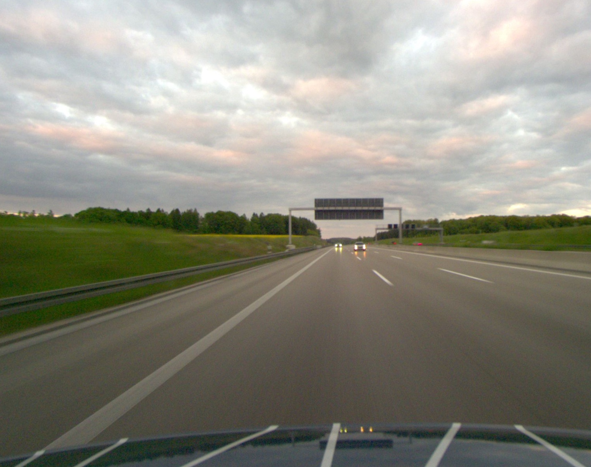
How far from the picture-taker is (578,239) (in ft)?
147

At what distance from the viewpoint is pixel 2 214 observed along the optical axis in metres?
14.1

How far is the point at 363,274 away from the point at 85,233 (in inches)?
517

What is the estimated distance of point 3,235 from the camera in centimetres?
1280

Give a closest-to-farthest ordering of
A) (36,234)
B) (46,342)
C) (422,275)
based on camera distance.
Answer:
(46,342) < (36,234) < (422,275)

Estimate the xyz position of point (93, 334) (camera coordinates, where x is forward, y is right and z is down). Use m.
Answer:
(7.42, -3.87, 1.99)

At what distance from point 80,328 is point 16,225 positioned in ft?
33.3

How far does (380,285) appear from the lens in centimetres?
1284

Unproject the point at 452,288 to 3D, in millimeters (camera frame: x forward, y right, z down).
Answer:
(11190, 5286, 1841)

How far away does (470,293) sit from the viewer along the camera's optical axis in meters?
10.2

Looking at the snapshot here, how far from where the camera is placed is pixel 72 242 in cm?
1501

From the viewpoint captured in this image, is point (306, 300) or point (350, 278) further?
point (350, 278)

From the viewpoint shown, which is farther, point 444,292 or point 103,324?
point 444,292

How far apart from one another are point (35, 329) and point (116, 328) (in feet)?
4.82

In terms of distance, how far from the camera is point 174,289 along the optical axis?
13312 mm

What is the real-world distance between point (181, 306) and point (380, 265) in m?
15.9

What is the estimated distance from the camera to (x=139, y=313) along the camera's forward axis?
9.58m

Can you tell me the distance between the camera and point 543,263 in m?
16.4

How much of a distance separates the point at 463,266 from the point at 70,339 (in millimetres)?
18905

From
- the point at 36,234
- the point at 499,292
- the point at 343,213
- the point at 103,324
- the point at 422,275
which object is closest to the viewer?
the point at 103,324

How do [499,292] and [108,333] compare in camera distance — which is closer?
[108,333]

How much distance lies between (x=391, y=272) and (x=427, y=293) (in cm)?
778

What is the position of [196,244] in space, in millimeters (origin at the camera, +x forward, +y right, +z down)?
(25061, -6444, 776)
